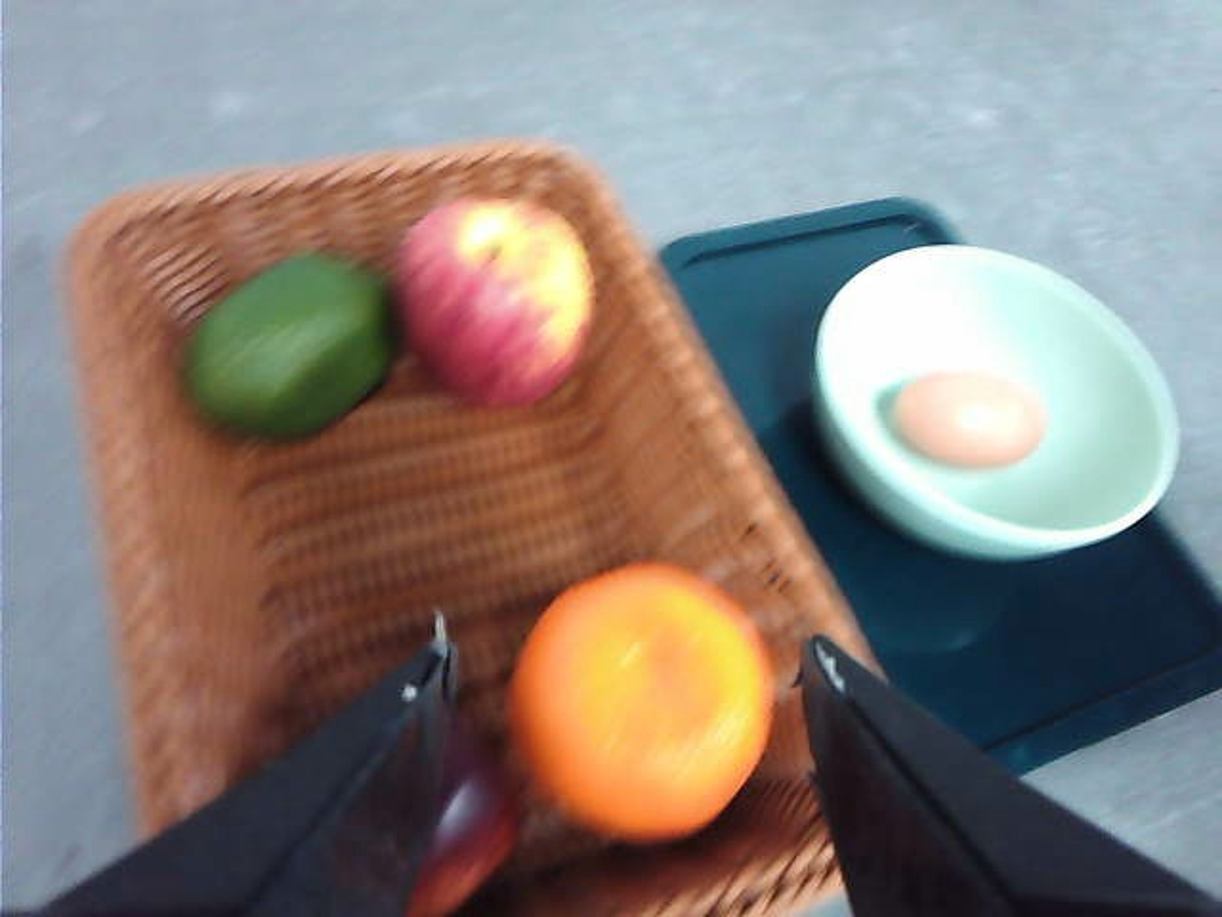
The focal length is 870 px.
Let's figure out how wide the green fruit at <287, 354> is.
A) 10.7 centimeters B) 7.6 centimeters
B) 7.6 centimeters
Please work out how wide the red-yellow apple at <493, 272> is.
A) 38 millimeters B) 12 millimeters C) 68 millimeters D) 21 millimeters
C) 68 millimeters
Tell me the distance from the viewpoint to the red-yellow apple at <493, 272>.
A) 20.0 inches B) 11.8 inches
B) 11.8 inches
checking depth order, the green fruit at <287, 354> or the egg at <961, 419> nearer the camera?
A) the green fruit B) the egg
A) the green fruit
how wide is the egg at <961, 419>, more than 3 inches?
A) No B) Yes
A) No
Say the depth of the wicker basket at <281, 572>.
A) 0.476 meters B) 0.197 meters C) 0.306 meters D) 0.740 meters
C) 0.306 meters
